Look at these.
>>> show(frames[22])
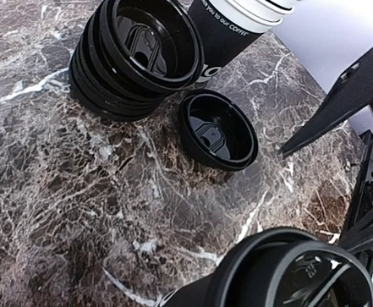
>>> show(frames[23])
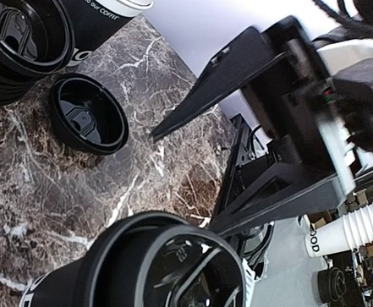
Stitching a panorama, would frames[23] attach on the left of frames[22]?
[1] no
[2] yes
[1] no
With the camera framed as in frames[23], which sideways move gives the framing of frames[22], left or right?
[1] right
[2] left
[2] left
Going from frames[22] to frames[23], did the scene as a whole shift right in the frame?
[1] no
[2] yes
[1] no
